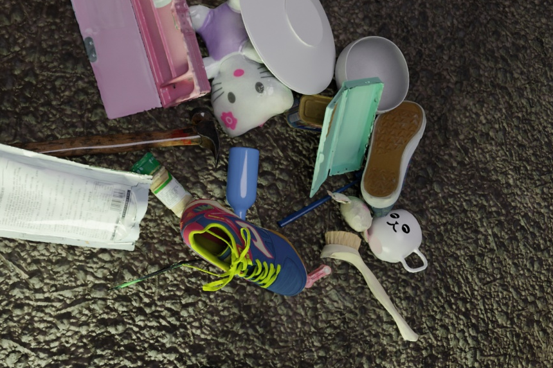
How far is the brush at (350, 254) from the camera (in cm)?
103.3
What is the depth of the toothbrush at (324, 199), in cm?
101.5
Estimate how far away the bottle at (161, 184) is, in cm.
89.4
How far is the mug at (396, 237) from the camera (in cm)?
101.8
